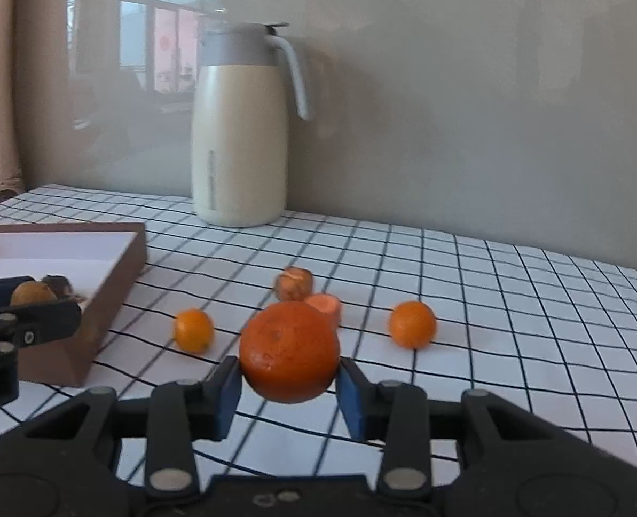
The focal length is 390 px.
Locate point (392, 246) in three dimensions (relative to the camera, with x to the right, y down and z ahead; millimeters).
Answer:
(93, -16, 500)

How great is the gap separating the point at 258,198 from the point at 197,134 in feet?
0.392

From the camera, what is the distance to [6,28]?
0.541m

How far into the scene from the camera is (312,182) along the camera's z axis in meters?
0.595

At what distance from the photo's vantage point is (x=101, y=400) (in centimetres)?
7.8

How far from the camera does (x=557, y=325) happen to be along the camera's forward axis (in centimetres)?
35.2

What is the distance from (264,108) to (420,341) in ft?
1.119

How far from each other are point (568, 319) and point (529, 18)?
1.315 feet

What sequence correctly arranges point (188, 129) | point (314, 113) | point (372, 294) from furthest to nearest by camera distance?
point (188, 129), point (314, 113), point (372, 294)

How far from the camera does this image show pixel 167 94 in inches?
23.47

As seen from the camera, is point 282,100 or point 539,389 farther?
point 282,100

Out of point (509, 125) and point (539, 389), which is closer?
point (539, 389)

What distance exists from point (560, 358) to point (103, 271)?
1.518 feet

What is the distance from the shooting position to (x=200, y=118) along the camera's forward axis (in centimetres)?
48.1

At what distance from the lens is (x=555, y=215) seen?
51.9cm

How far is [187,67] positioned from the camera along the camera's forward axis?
57.1 cm

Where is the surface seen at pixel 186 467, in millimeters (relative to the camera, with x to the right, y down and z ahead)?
(-22, 35, 58)

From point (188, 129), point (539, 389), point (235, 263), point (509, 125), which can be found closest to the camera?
point (539, 389)

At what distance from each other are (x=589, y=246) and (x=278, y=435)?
551mm

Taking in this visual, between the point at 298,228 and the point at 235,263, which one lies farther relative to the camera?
the point at 298,228

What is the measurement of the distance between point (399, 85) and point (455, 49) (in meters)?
0.099

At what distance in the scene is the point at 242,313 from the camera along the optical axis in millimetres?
345

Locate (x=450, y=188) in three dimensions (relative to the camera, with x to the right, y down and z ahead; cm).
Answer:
(19.2, -10.2, 54.8)
